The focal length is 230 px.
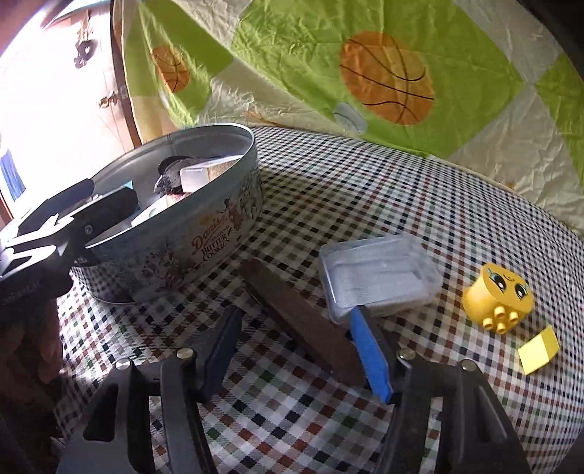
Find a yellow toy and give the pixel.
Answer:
(495,295)

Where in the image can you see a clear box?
[380,274]

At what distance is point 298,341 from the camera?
4.74 inches

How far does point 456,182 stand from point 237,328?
0.351 m

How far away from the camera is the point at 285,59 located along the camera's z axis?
11.41 inches

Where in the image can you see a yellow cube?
(538,350)

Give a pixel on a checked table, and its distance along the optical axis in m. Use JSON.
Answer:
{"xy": [328, 175], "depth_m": 0.271}

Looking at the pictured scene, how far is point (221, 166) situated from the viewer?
0.205 metres

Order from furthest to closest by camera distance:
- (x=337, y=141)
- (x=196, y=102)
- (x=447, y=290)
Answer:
(x=196, y=102) > (x=337, y=141) > (x=447, y=290)

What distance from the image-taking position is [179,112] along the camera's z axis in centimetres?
45.9

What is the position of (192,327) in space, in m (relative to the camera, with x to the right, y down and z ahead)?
(-0.070, 0.053, 0.137)

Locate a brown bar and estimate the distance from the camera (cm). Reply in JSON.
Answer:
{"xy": [303, 321], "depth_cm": 12.0}

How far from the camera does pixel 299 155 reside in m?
0.321

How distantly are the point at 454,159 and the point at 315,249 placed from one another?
32.0 centimetres

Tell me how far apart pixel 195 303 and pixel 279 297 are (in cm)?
6.8

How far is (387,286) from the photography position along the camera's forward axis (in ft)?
0.435

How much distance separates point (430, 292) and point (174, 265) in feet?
0.588

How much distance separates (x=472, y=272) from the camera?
0.155 m

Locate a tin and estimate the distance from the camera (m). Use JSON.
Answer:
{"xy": [203, 233], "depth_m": 0.151}

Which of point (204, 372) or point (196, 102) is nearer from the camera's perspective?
point (204, 372)

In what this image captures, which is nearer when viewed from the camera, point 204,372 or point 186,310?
point 204,372

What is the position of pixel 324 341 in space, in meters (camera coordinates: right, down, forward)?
(0.016, 0.048, 0.112)

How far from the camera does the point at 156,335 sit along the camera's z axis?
0.429 feet
